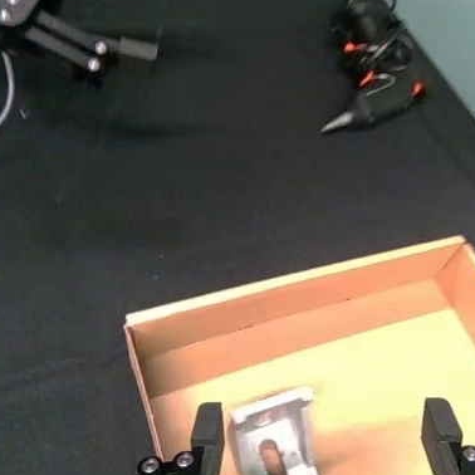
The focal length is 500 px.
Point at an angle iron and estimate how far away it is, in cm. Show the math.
Position in the image: (274, 459)
Endpoints: (236, 463), (311, 446)
Span in the image = √((311 − 236)² + (463 − 446)²) = 77 px
Real span ≈ 3.5 cm
Depth = focal length × real span / span in the image = 500 × 3.5 / 77 = 22.7 cm
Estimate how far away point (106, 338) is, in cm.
25.5
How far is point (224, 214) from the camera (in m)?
0.319
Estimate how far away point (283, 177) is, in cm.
34.9
